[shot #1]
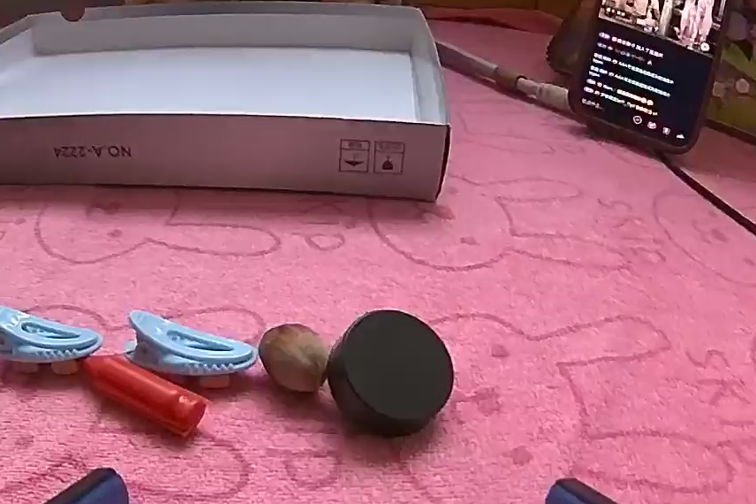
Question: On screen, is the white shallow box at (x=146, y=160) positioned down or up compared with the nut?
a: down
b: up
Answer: b

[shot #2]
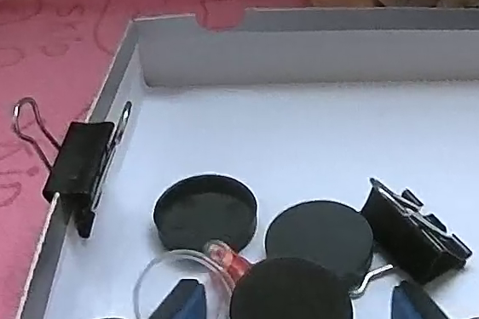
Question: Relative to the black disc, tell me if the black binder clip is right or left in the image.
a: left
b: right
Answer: b

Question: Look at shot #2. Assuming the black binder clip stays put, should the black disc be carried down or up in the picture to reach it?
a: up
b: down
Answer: a

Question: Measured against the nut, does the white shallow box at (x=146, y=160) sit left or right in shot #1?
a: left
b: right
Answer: a

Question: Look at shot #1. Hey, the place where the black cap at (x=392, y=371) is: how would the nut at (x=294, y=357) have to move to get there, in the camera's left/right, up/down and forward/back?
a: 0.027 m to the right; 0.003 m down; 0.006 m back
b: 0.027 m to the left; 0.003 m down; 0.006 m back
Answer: a

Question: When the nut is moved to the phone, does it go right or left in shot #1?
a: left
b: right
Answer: b

